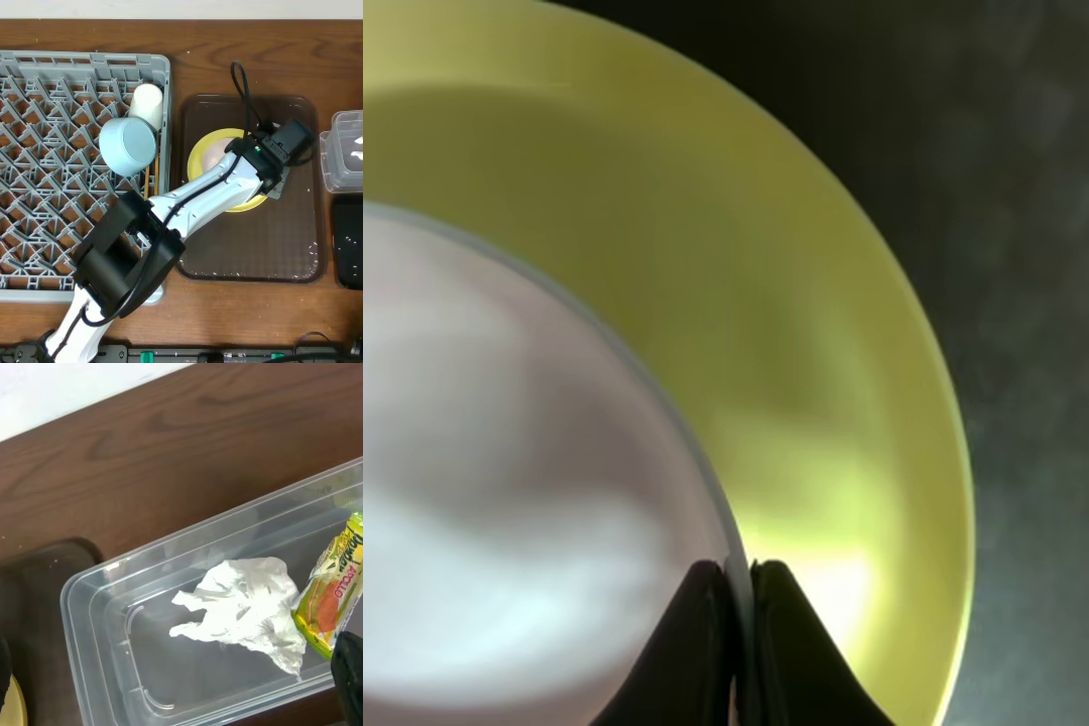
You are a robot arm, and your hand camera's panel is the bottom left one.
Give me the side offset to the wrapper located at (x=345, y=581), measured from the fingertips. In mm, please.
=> right: 156 mm
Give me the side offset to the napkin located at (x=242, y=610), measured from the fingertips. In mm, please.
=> right: 68 mm
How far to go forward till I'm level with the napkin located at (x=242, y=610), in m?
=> 0.17 m
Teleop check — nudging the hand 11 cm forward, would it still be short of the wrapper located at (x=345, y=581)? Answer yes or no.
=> yes
